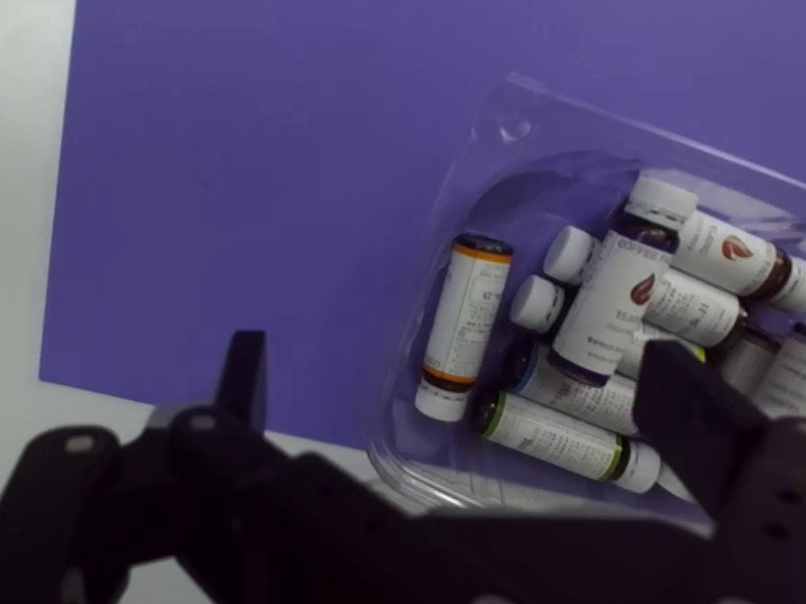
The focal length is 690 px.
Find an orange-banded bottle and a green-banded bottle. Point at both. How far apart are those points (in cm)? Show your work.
Orange-banded bottle: at (468, 311), depth ≈ 27.8 cm
Green-banded bottle: at (559, 433), depth ≈ 28.8 cm
Gap in the image plane ≈ 6.5 cm
Depth gap = 28.8 − 27.8 = 1.0 cm
Total distance = √(gap in the image plane² + depth gap²) = √(6.5² + 1.0²) = 6.6 cm
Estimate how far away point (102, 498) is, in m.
0.098
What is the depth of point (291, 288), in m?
0.309
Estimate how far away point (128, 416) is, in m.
0.332
